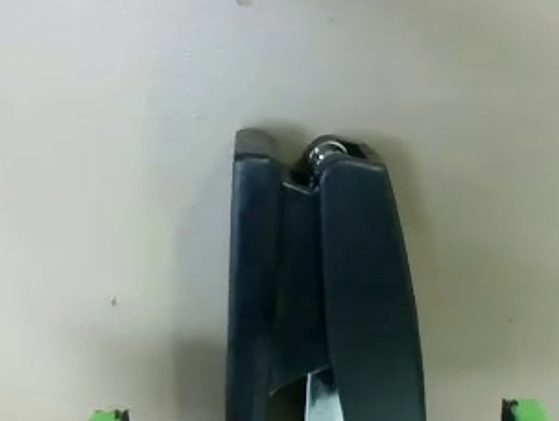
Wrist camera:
Could you estimate how far the surface at x=273, y=211 is from the camera?
a) 5.3 inches
b) 1.6 inches
c) 2.9 inches
a
What is the distance between the camera and the surface at x=489, y=185?
a) 16.1 inches
b) 6.4 inches
c) 10.2 inches
d) 4.0 inches
b
Estimate, in the real 3D scene, the distance from the surface at x=95, y=248 to the black stapler at pixel x=321, y=349.
a) 2.6 inches
b) 4.3 inches
c) 1.6 inches
d) 7.0 inches
a
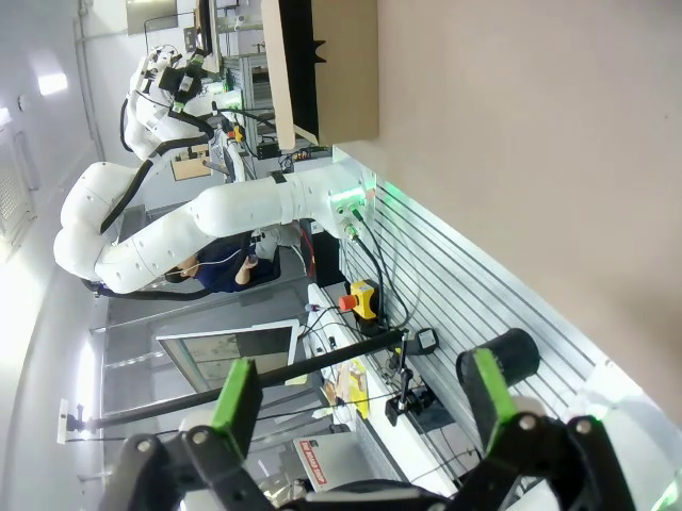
Could you estimate how far the table at pixel x=533, y=139 is from the camera?
a) 2.4 inches
b) 5.0 inches
c) 10.4 inches
d) 21.7 inches
c
What is the distance between the camera and the surface at x=44, y=268?
a) 158.2 inches
b) 102.9 inches
b
Estimate, in the real 3D scene, the distance from the surface at x=508, y=248 to the table at pixel x=533, y=139.
a) 2.6 inches
b) 4.1 inches
b
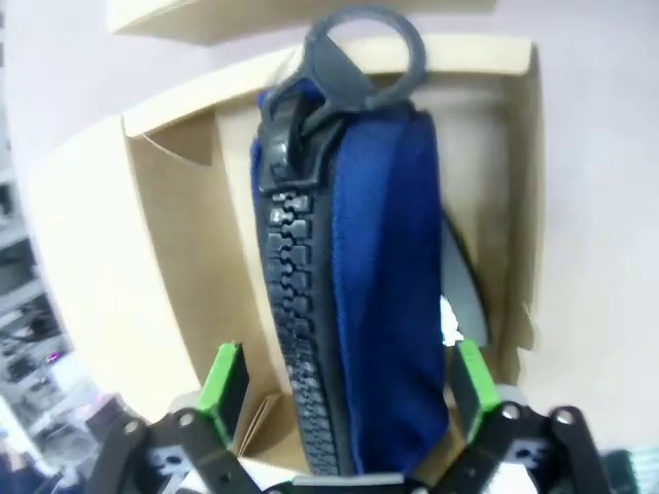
Could you estimate how far the surface at x=84, y=411 is from the camera?
a) 65.2 inches
b) 34.2 inches
a
What is the distance between the camera and the surface at x=55, y=258?
a) 20.5 inches
b) 10.5 inches
b
Estimate, in the real 3D scene, the distance from the surface at x=35, y=273 to the navy zip pencil case at pixel x=360, y=268.
a) 21.1 inches
b) 43.7 inches
c) 188.7 inches
d) 90.9 inches
d
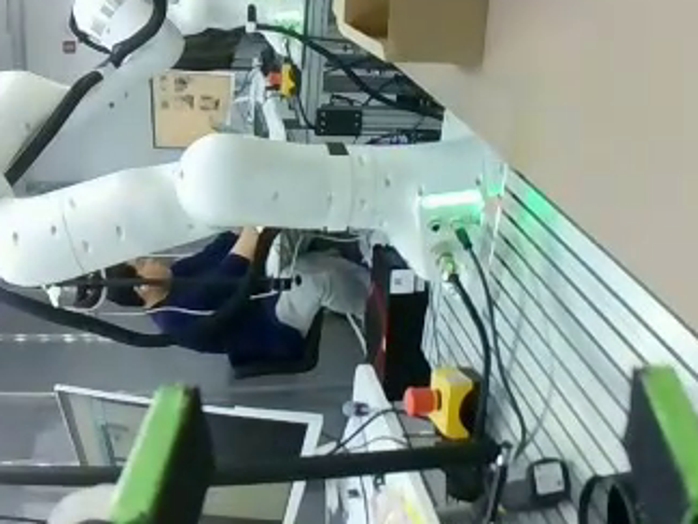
Could you estimate how far the surface at x=91, y=516 is from the camera?
a) 4.2 inches
b) 1.1 inches
c) 2.1 inches
d) 8.3 inches
a
What is the distance between the camera and the surface at x=576, y=171?
a) 10.5 inches
b) 19.1 inches
b
Estimate, in the real 3D scene, the distance from the surface at x=91, y=516 to the surface at x=369, y=18.
a) 28.9 inches
b) 47.6 inches
a
